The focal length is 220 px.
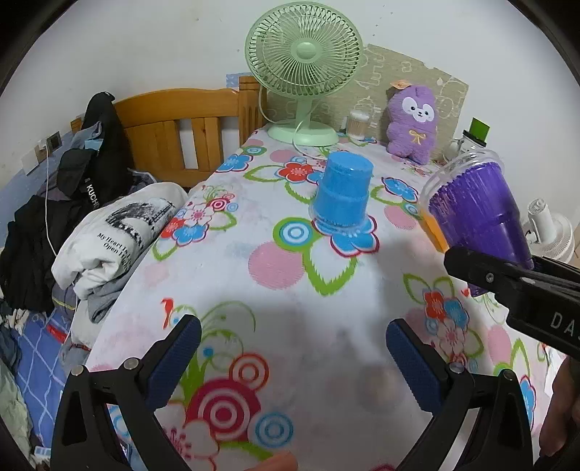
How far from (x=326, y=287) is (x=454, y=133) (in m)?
0.659

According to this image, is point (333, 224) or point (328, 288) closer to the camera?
point (328, 288)

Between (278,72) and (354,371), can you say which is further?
(278,72)

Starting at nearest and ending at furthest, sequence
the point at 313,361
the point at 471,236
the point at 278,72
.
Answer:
the point at 471,236 → the point at 313,361 → the point at 278,72

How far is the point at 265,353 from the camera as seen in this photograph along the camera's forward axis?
0.163 m

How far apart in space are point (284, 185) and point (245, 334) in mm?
232

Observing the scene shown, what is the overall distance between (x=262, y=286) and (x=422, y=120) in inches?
21.14

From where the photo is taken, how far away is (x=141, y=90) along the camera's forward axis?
488 mm

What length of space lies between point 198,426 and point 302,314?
13.0 cm

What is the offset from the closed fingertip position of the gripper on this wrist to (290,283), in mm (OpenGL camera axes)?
(-2, 5, -80)

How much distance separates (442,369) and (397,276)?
17.4 cm

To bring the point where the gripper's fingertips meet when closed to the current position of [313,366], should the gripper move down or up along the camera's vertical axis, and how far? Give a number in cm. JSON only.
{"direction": "down", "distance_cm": 5.4}

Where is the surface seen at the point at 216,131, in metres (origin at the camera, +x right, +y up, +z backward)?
(-0.232, 0.372, -0.581)

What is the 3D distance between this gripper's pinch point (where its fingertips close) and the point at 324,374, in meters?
0.070

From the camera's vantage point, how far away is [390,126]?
0.462 m

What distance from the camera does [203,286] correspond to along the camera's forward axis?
198 mm

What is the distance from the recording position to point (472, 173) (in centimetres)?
9.4

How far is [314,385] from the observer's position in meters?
0.148

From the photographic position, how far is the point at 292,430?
12.2 centimetres

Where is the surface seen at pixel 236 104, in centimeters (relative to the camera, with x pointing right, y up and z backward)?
(-15.3, 41.4, -50.6)

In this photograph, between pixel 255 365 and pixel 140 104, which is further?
pixel 140 104

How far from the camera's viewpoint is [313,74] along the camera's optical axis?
0.309m

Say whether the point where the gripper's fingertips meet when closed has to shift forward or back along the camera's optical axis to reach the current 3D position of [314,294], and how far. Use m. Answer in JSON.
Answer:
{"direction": "forward", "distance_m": 0.074}

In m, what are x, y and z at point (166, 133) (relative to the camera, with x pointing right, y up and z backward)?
(-0.427, 0.406, -0.590)

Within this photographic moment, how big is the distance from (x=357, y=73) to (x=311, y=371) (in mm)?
650

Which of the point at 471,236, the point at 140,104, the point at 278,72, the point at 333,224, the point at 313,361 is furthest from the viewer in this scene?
the point at 140,104

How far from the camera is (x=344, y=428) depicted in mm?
123
